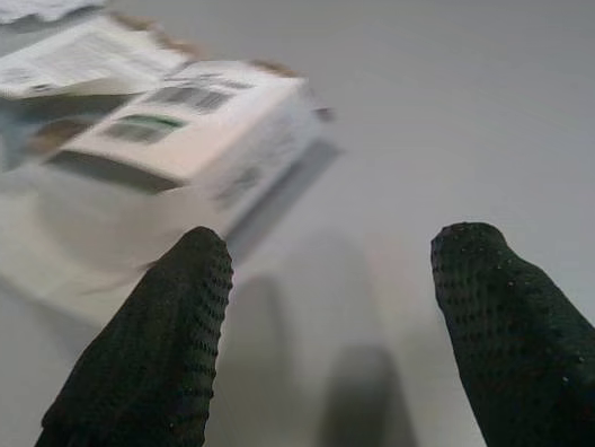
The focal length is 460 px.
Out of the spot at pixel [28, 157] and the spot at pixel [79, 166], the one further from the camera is the spot at pixel [28, 157].
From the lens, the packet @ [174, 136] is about 139 millimeters away.
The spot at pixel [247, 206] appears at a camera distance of 152 millimeters.
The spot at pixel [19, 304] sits 131 millimeters from the camera.
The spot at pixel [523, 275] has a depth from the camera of 74 millimeters.
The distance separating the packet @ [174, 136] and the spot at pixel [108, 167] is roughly 21 millimeters.
